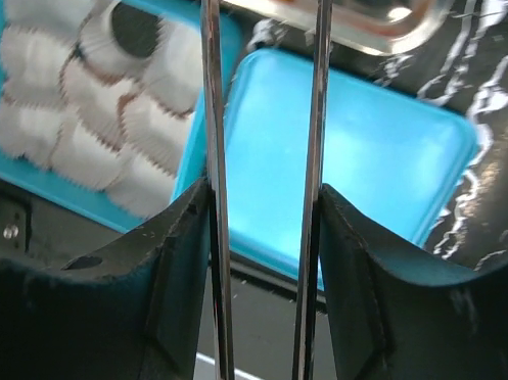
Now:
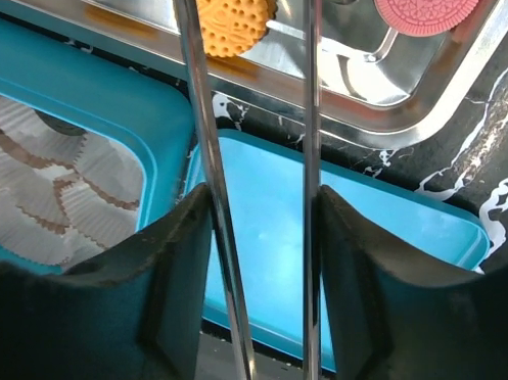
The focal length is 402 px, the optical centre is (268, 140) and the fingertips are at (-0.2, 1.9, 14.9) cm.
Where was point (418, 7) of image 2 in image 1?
out of view
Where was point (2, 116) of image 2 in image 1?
[86, 41]
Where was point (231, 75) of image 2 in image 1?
out of view
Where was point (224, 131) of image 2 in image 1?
[264, 51]
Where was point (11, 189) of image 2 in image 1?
[80, 109]
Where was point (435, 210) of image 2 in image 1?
[433, 117]
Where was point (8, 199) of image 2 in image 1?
[75, 121]
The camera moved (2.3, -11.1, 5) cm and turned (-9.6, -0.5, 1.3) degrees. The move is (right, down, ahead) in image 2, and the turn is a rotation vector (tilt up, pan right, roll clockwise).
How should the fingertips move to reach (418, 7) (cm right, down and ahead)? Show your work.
Match in image 1: out of view, so can't triangulate
Depth by eye ≈ 17.6 cm
Right of the camera = (x - centre x) × depth / focal length = (418 - 268) × 17.6 / 402 = 6.6 cm
Down from the camera = (y - centre y) × depth / focal length = (7 - 140) × 17.6 / 402 = -5.8 cm
Offset = (right, down, depth) - fingertips = (6.6, -5.8, 17.6) - (-0.2, 1.9, 14.9) = (6.8, -7.7, 2.7) cm
Between the fingers? no
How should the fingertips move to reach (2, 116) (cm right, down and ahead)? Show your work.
Match in image 1: (86, 41)
Lens distortion: small
With the camera's turn undone = (86, 41) rotated by (9.6, 0.5, -1.3) degrees = (77, -29)
Parallax in y = -29 - 116 = -145 px
Pixels from centre = -29 - 140 = -169 px
Depth = (focal length × move down - pixels from centre × move ahead) / parallax = (402 × (-11.1) - (-169) × 5) / (-145) = (-4462.2 - (-845)) / (-145) = -3617.2 / (-145) = 24.9 cm
Right of the camera ≈ -16.7 cm
Down from the camera ≈ -1.5 cm
Offset = (right, down, depth) - fingertips = (-16.7, -1.5, 24.9) - (-0.2, 1.9, 14.9) = (-16.5, -3.4, 10.0) cm
Between the fingers? no
